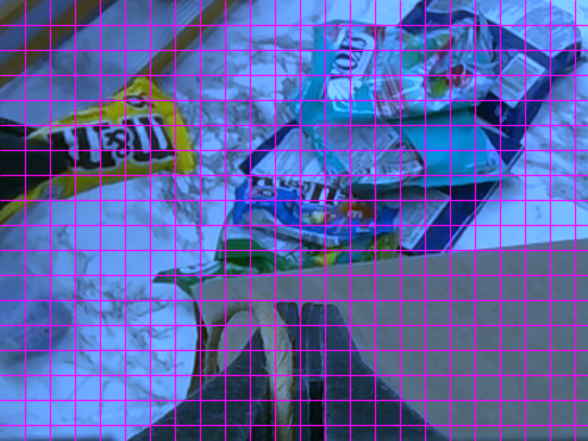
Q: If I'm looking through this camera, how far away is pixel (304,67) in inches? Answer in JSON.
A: {"estimate_in": 27.2}
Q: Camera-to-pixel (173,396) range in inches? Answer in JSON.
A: {"estimate_in": 19.8}
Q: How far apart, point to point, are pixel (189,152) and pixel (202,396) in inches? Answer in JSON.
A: {"estimate_in": 12.4}
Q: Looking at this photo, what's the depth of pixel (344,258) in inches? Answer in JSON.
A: {"estimate_in": 19.7}
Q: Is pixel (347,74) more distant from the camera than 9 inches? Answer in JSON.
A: {"estimate": true}
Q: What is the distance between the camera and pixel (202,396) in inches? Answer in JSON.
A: {"estimate_in": 3.7}
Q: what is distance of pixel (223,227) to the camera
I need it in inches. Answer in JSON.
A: {"estimate_in": 21.8}
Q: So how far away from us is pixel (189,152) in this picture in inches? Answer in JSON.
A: {"estimate_in": 15.7}
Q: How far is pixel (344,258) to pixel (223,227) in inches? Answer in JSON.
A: {"estimate_in": 4.2}
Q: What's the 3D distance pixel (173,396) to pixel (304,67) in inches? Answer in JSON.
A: {"estimate_in": 13.6}
